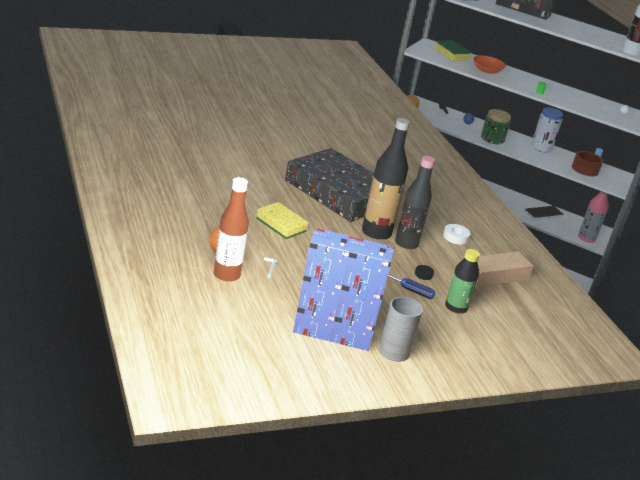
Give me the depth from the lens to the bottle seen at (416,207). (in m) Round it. About 2.2 meters.
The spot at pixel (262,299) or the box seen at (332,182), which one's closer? The spot at pixel (262,299).
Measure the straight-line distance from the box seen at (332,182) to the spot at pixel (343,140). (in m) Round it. About 0.4 meters.
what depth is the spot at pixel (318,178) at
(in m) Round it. About 2.4 meters.
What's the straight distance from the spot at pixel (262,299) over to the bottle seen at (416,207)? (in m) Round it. About 0.5 meters.
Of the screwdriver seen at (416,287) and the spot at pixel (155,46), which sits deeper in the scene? The spot at pixel (155,46).
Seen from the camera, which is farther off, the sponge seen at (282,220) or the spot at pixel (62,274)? The spot at pixel (62,274).
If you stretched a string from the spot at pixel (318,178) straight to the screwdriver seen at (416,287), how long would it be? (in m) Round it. About 0.4 meters.
